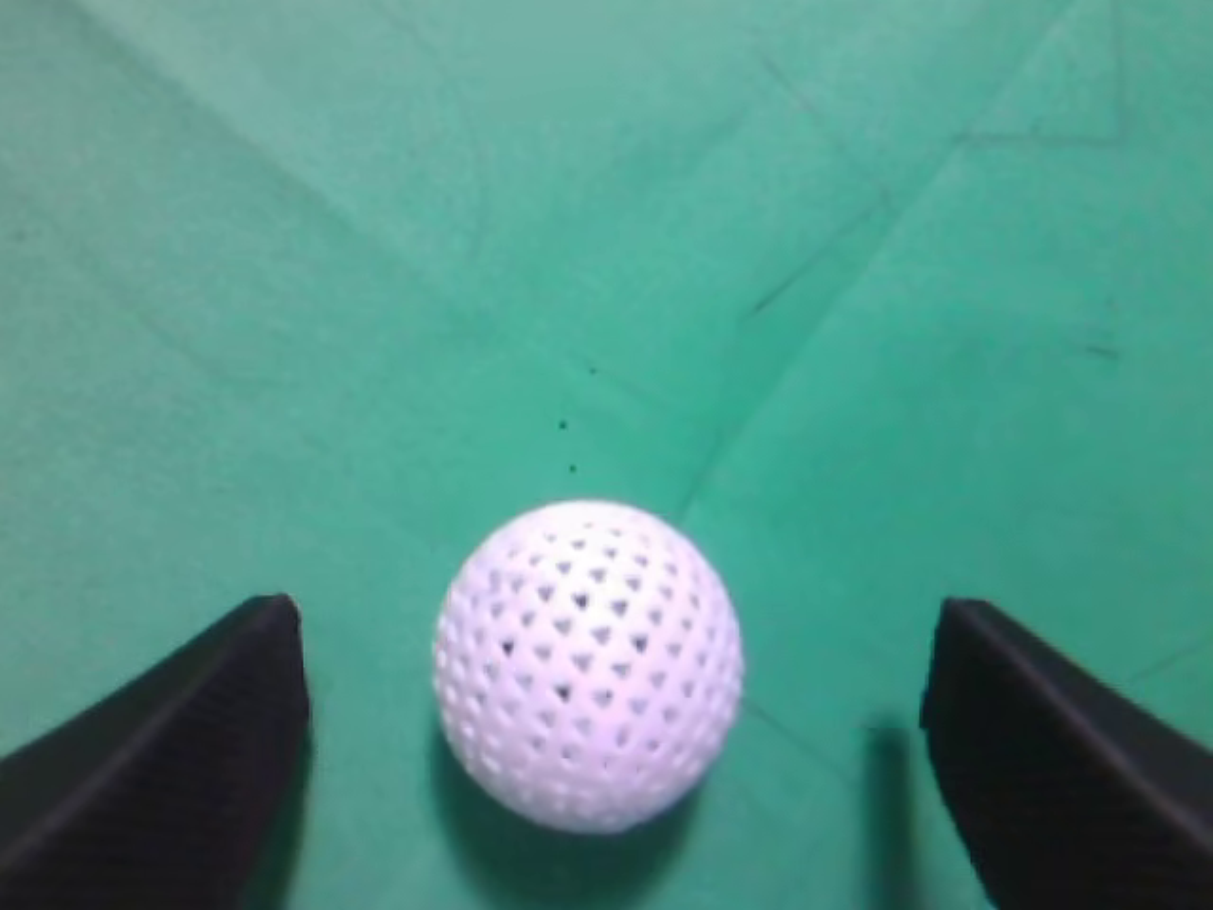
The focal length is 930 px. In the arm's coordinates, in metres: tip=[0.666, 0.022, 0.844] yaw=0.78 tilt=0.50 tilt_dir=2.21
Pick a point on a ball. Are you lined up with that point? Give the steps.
Ball: pixel (590, 666)
Going straight down, the gripper lands at: (624, 668)
Error right in the picture: about -0.006 m
Error up in the picture: about 0.001 m
Picture right, in the arm's axes = (cos(yaw), sin(yaw)) = (cos(0.78), sin(0.78)) = (0.711, 0.703)
Picture up, in the arm's axes = (-sin(yaw), cos(yaw)) = (-0.703, 0.711)
Move = error right * picture right + error up * picture up = -0.006 * (0.711, 0.703) + 0.001 * (-0.703, 0.711) = (-0.005, -0.004) m
Goal = tip + move = (0.666, 0.022) + (-0.005, -0.004) = (0.661, 0.018) m
Length of the move = sqrt((-0.005)^2 + (-0.004)^2) = 0.006 m
Lined up (within 0.02 m)? 0.006 < 0.02, so yes
